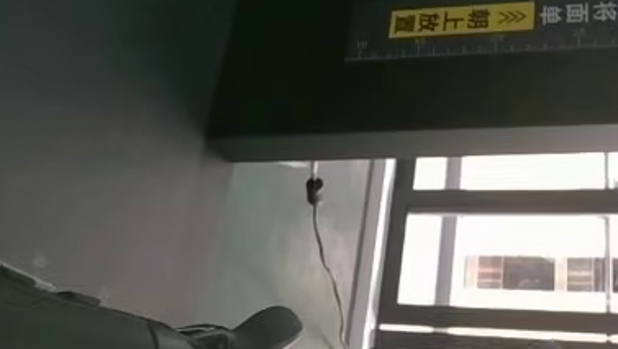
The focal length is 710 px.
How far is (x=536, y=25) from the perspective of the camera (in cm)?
36.5

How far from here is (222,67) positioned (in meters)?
0.433

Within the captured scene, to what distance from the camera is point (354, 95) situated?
0.391m

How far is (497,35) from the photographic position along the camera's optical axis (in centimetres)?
37.2

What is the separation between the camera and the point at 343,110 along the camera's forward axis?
0.390m

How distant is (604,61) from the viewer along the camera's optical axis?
0.341m

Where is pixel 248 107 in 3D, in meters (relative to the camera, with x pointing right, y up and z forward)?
(-0.034, 0.039, 0.414)

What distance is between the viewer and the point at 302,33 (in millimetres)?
423

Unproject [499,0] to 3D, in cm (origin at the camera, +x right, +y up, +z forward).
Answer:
(10.5, 9.6, 38.1)

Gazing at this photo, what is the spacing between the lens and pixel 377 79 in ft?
1.281

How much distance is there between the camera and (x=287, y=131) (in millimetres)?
398

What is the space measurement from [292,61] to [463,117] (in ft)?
0.364

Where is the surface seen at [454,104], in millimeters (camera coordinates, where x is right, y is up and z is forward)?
(77, 37, 366)
